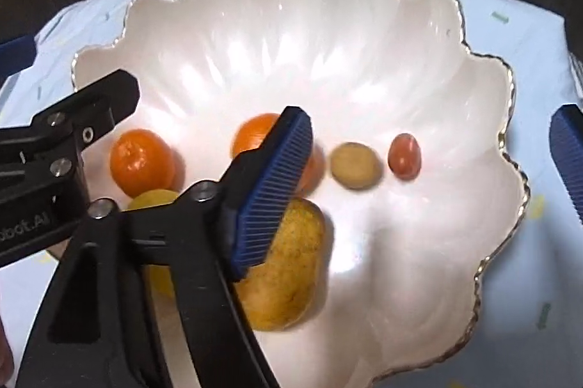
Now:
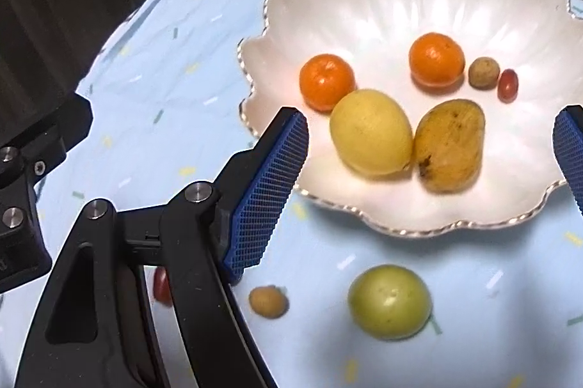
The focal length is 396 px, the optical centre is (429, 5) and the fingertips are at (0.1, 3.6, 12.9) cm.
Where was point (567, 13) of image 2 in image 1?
[464, 41]
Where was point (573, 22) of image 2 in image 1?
[466, 62]
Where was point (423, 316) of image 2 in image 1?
out of view
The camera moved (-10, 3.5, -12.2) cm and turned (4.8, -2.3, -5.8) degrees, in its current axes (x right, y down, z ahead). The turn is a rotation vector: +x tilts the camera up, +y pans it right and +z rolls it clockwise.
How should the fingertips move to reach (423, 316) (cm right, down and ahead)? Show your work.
Same point in image 1: out of view, so can't triangulate
Estimated depth ≈ 17.0 cm
Right of the camera ≈ -0.3 cm
Down from the camera ≈ 17.4 cm
Offset = (right, down, depth) − fingertips = (-0.3, 17.4, 17.0) − (0.1, 3.6, 12.9) = (-0.4, 13.8, 4.1) cm
Between the fingers? no
